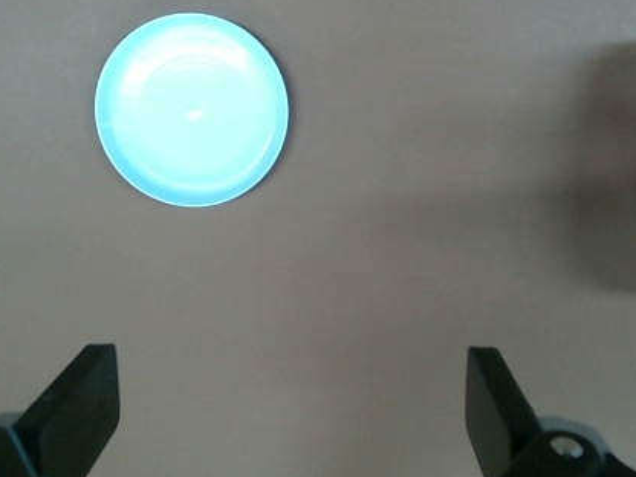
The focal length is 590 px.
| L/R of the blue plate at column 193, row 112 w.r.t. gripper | left |
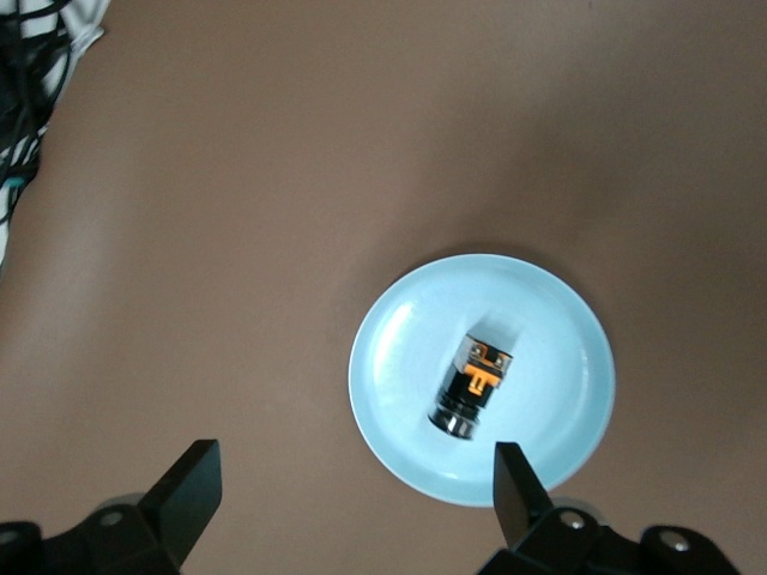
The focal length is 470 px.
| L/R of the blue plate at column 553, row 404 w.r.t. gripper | right |
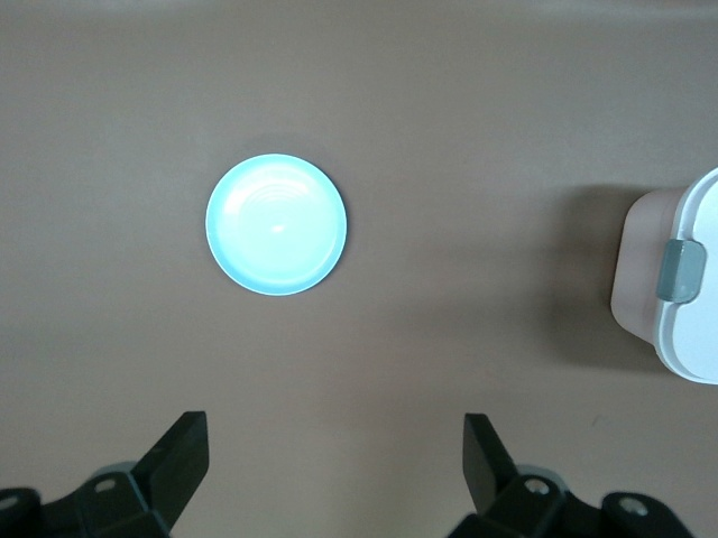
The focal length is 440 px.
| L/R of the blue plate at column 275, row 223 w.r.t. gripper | left |
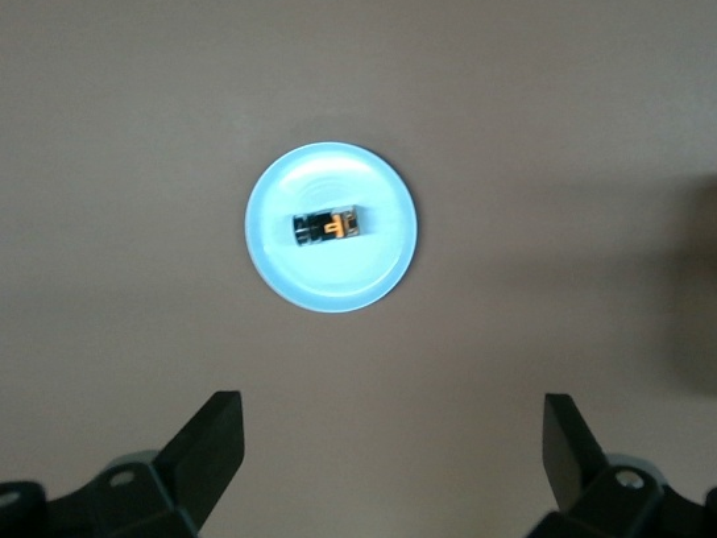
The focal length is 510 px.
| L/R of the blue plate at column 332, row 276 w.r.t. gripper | left |
